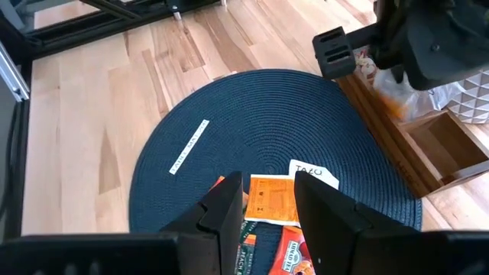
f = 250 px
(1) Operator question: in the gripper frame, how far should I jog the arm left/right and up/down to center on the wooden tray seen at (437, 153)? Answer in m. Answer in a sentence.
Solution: The in-plane displacement from the gripper axis to the wooden tray seen at (437, 153) amounts to 0.235 m right and 0.074 m down.
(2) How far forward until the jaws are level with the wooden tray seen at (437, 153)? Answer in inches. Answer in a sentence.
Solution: The forward offset of the wooden tray seen at (437, 153) from the gripper's fingertips along the gripper's axis is 7.7 in.
